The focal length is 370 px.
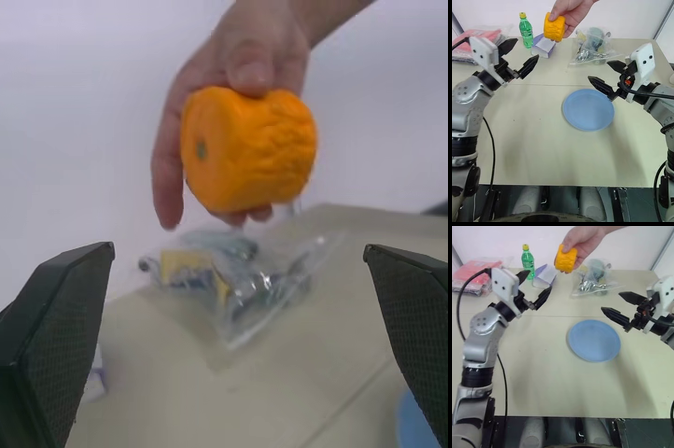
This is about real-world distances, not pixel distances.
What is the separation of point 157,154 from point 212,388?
0.264 meters

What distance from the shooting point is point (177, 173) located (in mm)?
203

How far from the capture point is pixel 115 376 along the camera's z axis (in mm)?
411

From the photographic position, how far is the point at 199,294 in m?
0.526

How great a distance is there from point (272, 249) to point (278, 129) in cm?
39.5

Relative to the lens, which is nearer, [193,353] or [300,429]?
[300,429]

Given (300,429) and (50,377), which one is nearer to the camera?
(50,377)

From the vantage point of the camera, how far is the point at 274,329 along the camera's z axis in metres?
0.449

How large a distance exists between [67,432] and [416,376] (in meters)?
0.074

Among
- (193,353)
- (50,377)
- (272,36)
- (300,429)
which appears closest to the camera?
(50,377)

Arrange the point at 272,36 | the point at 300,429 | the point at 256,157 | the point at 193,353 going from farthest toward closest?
the point at 193,353 > the point at 300,429 > the point at 272,36 > the point at 256,157

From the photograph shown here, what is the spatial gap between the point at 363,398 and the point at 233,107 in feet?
0.966

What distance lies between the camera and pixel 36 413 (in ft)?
0.193

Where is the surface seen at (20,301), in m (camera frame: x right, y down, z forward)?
(-0.038, 0.015, 0.066)

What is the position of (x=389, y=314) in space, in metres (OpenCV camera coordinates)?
(0.041, 0.023, 0.093)

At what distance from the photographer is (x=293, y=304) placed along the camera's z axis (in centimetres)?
49.2

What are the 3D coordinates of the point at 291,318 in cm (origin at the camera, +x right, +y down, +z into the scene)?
(8.5, 11.9, 46.6)

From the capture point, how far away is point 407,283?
0.281ft

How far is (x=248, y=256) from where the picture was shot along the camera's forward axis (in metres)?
0.514

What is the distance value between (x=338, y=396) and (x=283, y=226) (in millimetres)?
483

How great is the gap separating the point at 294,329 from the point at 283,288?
0.051 metres

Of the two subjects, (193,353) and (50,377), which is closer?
(50,377)

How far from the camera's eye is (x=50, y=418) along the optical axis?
2.48 inches
